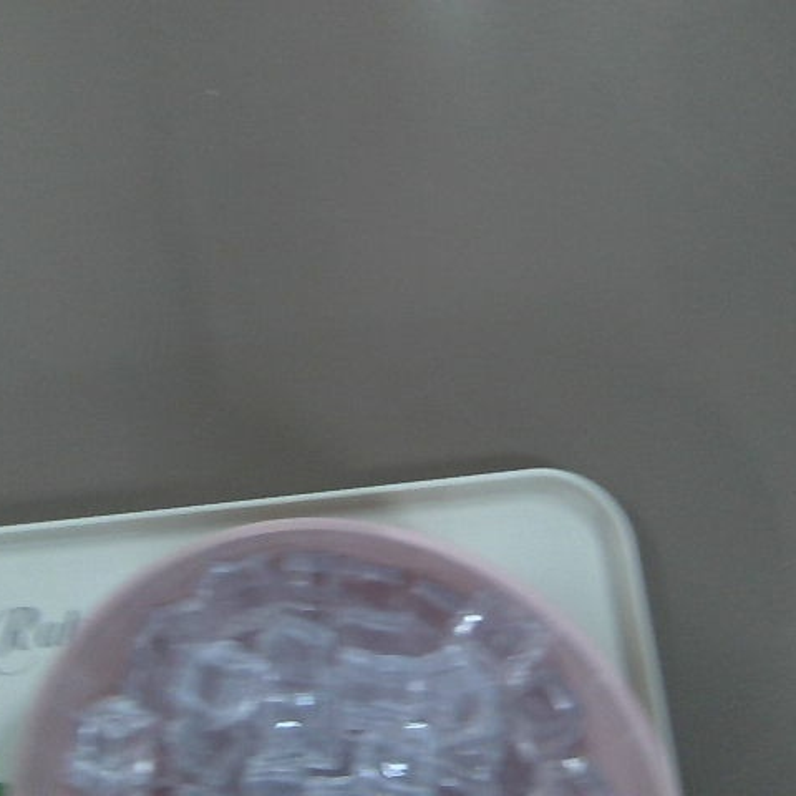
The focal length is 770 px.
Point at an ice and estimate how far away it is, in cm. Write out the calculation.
Pixel: (115, 753)
Edges: (76, 744), (155, 748)
Size in pixels = sqrt((155 - 76)^2 + (748 - 744)^2) = 79 px
Real size: about 2.6 cm
Depth = focal length * real size / size in pixels = 770 * 2.6 / 79 = 25.3 cm
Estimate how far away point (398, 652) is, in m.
0.268
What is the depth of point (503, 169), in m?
0.330
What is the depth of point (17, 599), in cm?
33.0
